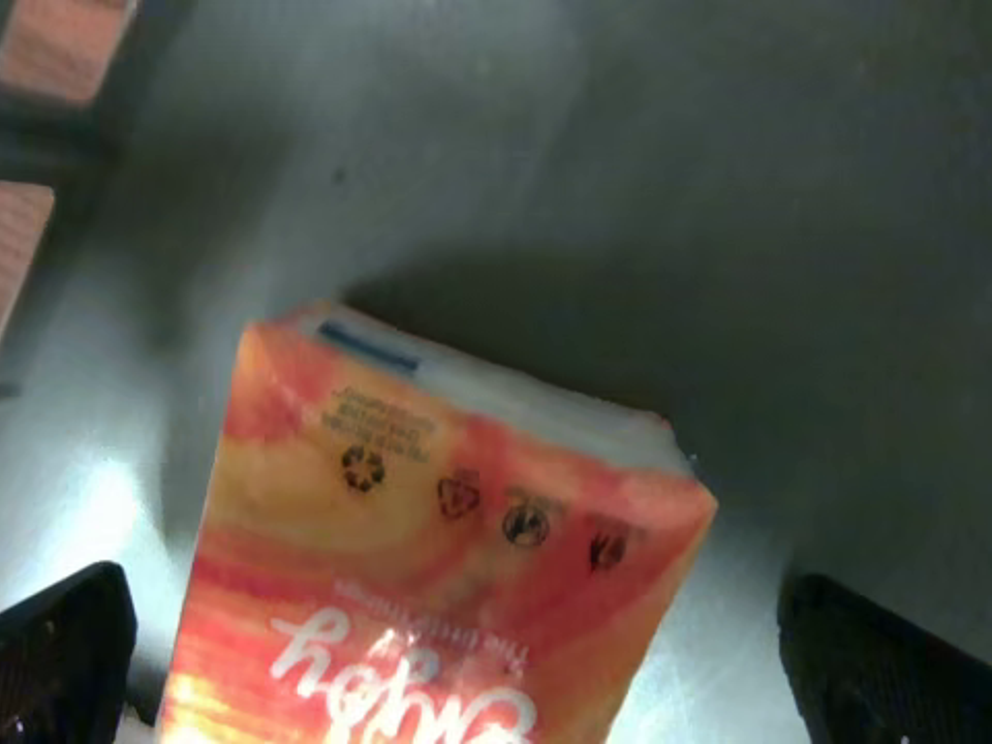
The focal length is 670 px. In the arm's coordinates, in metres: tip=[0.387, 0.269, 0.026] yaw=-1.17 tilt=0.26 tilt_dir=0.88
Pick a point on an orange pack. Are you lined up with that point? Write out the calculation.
Orange pack: pixel (459, 513)
Where the gripper would land: (460, 610)
Offset right in the image ≈ 0.003 m
Offset up in the image ≈ 0.025 m
Image right, in the arm's axes = (cos(yaw), sin(yaw)) = (cos(-1.17), sin(-1.17)) = (0.390, -0.921)
Image up, in the arm's axes = (-sin(yaw), cos(yaw)) = (0.921, 0.390)
Move = offset right · image right + offset up · image up = 0.003 · (0.390, -0.921) + 0.025 · (0.921, 0.390) = (0.024, 0.007) m
Target = tip + move = (0.387, 0.269) + (0.024, 0.007) = (0.411, 0.276) m
Length of the move = √(0.024² + 0.007²) = 0.025 m
Lined up (within 0.02 m)? 0.025 ≥ 0.02, so no
